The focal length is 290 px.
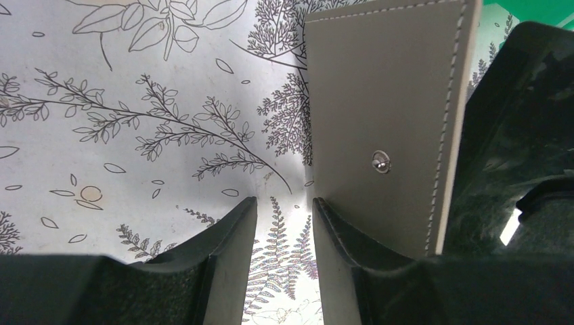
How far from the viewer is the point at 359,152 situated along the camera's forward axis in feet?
0.373

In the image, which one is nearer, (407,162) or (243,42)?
(407,162)

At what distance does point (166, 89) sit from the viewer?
0.118 metres

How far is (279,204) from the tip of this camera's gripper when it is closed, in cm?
1.0

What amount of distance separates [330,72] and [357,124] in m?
0.025

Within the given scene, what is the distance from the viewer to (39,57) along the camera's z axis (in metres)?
0.099

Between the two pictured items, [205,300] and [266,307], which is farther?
[266,307]

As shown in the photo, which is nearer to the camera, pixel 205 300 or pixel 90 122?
pixel 205 300

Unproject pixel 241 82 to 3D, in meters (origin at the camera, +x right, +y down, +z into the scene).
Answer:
(-0.021, -0.037, 0.129)

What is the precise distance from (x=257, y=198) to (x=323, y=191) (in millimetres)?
34

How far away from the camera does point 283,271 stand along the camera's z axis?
0.578 ft

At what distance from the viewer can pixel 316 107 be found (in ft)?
0.441

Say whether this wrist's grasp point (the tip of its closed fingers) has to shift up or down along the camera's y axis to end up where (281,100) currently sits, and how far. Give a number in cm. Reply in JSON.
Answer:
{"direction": "up", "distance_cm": 5.0}

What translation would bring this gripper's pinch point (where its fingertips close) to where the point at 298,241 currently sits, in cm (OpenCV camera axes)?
(0.8, 2.6, 2.3)

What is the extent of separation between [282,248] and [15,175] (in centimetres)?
12.5

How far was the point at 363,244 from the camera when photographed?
0.087 m

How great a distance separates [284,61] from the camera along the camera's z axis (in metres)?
0.134

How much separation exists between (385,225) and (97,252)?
12.4 centimetres

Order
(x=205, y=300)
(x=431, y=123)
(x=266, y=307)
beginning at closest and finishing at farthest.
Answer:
(x=205, y=300) → (x=431, y=123) → (x=266, y=307)

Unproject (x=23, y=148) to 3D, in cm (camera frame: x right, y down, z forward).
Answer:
(-9.7, -0.6, 10.6)

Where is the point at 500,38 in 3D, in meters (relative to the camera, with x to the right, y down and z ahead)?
(0.136, -0.081, 0.184)

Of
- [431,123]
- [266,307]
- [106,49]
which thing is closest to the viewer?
[431,123]

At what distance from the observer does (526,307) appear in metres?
0.030

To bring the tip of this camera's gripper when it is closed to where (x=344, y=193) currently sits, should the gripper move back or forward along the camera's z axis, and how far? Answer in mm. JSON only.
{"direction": "back", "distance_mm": 19}

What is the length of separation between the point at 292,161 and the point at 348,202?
1.53 inches

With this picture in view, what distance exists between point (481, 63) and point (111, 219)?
227 millimetres

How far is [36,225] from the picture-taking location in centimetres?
11.5
